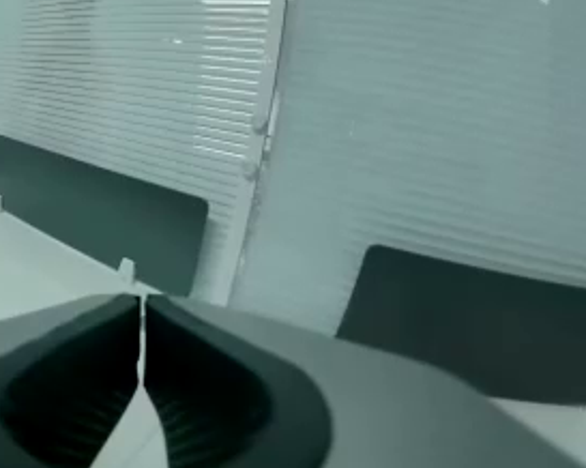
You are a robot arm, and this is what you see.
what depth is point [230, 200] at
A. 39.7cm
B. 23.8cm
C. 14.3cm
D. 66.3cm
D

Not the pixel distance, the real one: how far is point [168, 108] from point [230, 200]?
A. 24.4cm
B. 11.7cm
A

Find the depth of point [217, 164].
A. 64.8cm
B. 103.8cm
A

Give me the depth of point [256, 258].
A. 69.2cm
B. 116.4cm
A

